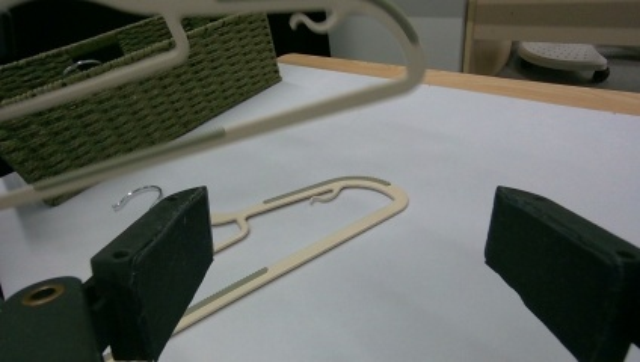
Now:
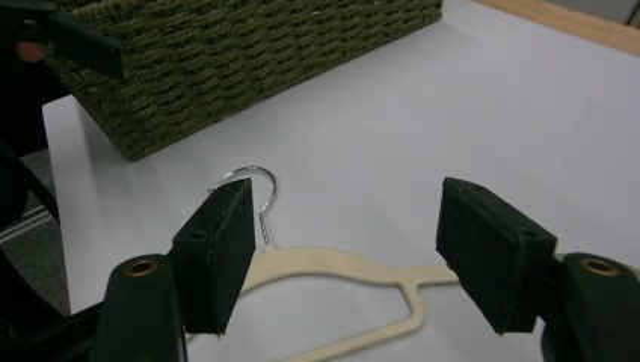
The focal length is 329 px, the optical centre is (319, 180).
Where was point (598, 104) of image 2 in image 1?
[366, 106]
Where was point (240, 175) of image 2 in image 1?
[140, 194]
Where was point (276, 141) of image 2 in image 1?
[164, 170]
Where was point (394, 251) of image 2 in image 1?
[235, 205]
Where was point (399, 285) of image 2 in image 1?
[235, 220]
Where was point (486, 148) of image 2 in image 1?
[299, 142]
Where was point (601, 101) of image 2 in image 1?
[368, 104]
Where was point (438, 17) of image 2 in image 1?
[279, 78]
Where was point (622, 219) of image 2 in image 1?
[366, 157]
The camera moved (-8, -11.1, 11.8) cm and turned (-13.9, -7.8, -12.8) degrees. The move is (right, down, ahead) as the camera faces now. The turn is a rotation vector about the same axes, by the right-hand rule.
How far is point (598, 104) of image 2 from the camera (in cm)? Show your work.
In image 1: (366, 106)
Lens distortion: small
Without the rotation = (366, 106) rotated by (13.9, 7.8, 12.8) degrees = (446, 31)
Parallax in x = 446 - 598 = -152 px
Pixels from centre = 446 - 319 = 127 px
Depth = (focal length · move right - pixels from centre · move ahead) / parallax = (329 · (-8) - 127 · 11.8) / (-152) = (-2632 - 1498.6) / (-152) = -4130.6 / (-152) = 27.2 cm
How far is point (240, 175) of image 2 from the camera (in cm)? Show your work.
In image 1: (140, 194)
Lens distortion: small
Without the rotation = (140, 194) rotated by (13.9, 7.8, 12.8) degrees = (200, 81)
Parallax in y = 81 - 175 = -94 px
Pixels from centre = 81 - 180 = -99 px
Depth = (focal length · move down - pixels from centre · move ahead) / parallax = (329 · (-11.1) - (-99) · 11.8) / (-94) = (-3651.9 - (-1168.2)) / (-94) = -2483.7 / (-94) = 26.4 cm
